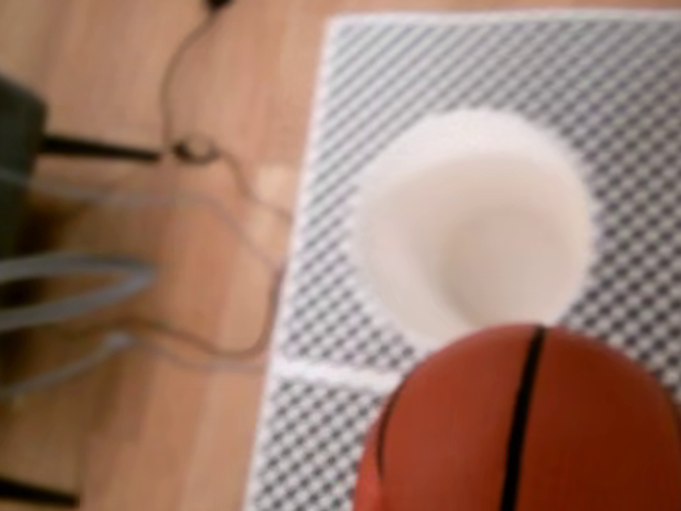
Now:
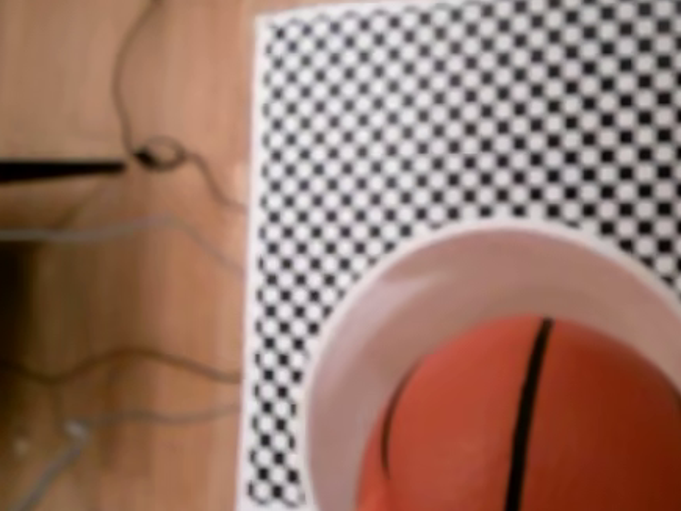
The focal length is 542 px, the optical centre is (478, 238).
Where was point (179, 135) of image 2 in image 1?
[215, 134]
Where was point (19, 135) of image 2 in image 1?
[68, 118]
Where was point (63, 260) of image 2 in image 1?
[88, 239]
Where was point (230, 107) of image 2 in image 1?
[265, 117]
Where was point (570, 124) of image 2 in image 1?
[554, 121]
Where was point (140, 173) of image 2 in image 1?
[173, 164]
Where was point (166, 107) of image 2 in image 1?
[206, 111]
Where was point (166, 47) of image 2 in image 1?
[214, 59]
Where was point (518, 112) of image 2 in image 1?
[519, 110]
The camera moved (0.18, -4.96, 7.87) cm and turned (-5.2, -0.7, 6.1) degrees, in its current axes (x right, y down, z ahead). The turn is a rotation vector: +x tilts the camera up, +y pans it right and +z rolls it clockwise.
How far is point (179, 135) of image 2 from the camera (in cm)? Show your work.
Match in image 1: (215, 134)
Lens distortion: small
Corrected for the turn = (215, 134) rotated by (5.2, 0.7, -6.1) degrees = (206, 112)
Disparity in x = 206 − 179 = 27 px
Pixels from centre = 206 − 478 = -272 px
Depth = (focal length × move right − pixels from centre × move ahead) ÷ disparity = (542 × 0.18 − (-272) × 7.87) ÷ 27 = (97.56 − (-2140.64)) ÷ 27 = 2238.2 ÷ 27 = 82.9 cm
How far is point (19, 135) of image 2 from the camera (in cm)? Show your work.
Match in image 1: (68, 118)
Lens distortion: small
Corrected for the turn = (68, 118) rotated by (5.2, 0.7, -6.1) degrees = (57, 112)
Disparity in x = 57 − 19 = 38 px
Pixels from centre = 57 − 478 = -421 px
Depth = (focal length × move right − pixels from centre × move ahead) ÷ disparity = (542 × 0.18 − (-421) × 7.87) ÷ 38 = (97.56 − (-3313.27)) ÷ 38 = 3410.83 ÷ 38 = 89.8 cm
